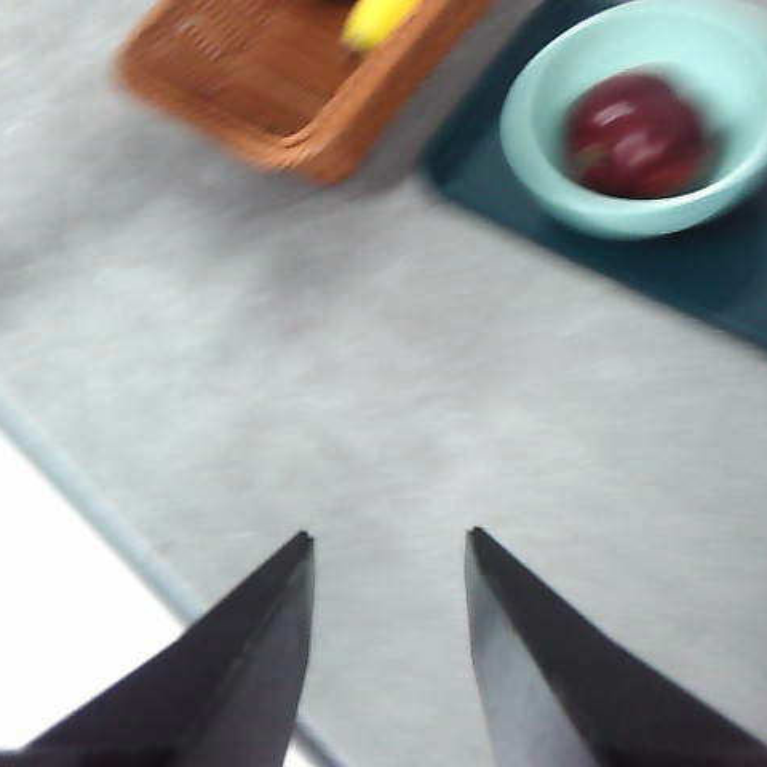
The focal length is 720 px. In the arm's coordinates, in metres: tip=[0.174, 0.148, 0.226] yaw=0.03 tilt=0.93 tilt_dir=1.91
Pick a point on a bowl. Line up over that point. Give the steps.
Bowl: at (723, 51)
Spot straight below the gripper: (571, 685)
Error right in the image ~ 0.106 m
Error up in the image ~ 0.265 m
Image right, in the arm's axes = (cos(yaw), sin(yaw)) = (cos(0.03), sin(0.03)) = (1.000, 0.030)
Image up, in the arm's axes = (-sin(yaw), cos(yaw)) = (-0.030, 1.000)
Move = error right * image right + error up * image up = 0.106 * (1.000, 0.030) + 0.265 * (-0.030, 1.000) = (0.098, 0.268) m
New position = tip + move = (0.174, 0.148) + (0.098, 0.268) = (0.272, 0.416) m
Distance to move = sqrt(0.098**2 + 0.268**2) = 0.285 m
Lined up already (within 0.02 m)? 0.285 >= 0.02, so no
